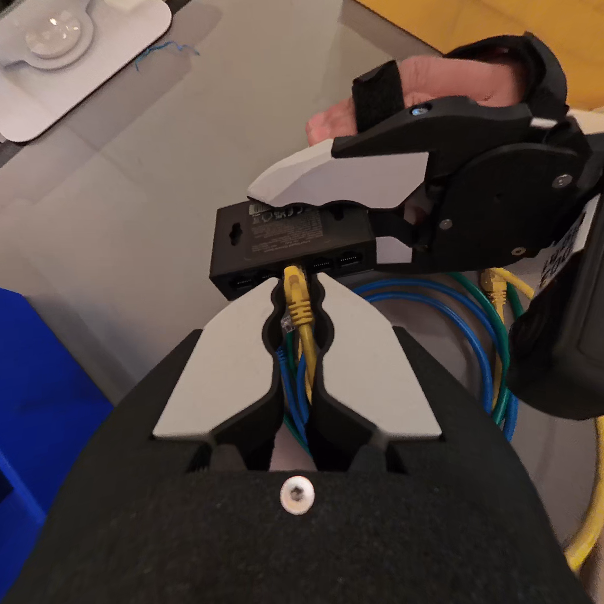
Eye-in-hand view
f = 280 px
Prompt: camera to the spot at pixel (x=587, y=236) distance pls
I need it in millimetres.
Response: About 96 mm

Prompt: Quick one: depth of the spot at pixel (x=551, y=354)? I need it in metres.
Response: About 0.081 m

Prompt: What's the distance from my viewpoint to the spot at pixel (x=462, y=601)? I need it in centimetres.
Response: About 3.8 cm

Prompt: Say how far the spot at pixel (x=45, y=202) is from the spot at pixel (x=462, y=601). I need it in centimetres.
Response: About 39.3 cm

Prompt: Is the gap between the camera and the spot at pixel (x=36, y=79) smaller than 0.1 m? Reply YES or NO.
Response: NO

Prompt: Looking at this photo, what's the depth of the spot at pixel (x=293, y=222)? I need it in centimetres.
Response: About 14.6 cm

